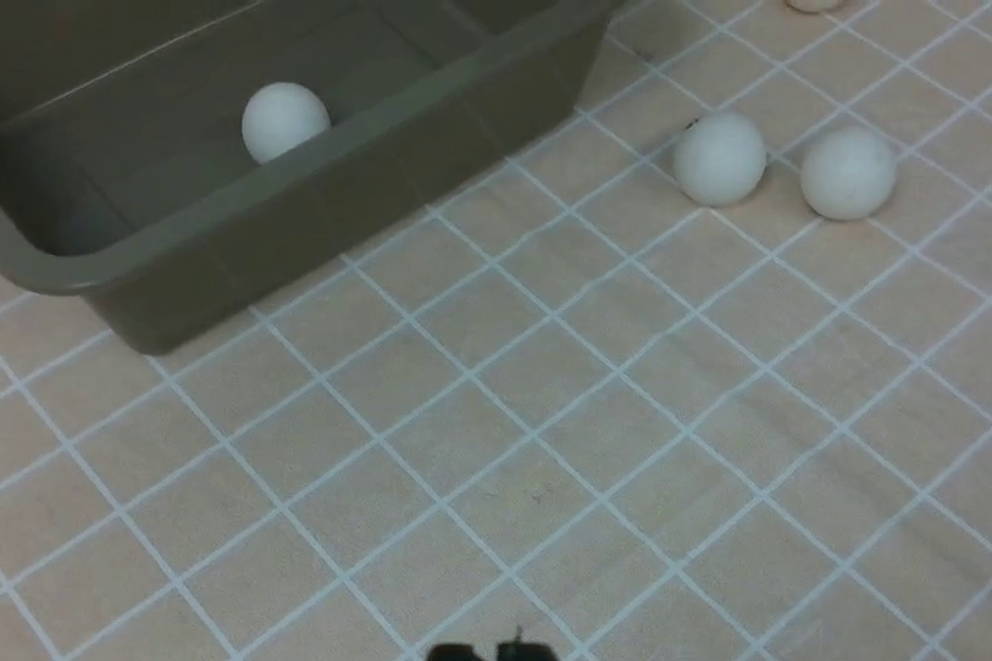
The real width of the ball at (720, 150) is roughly 39 mm.
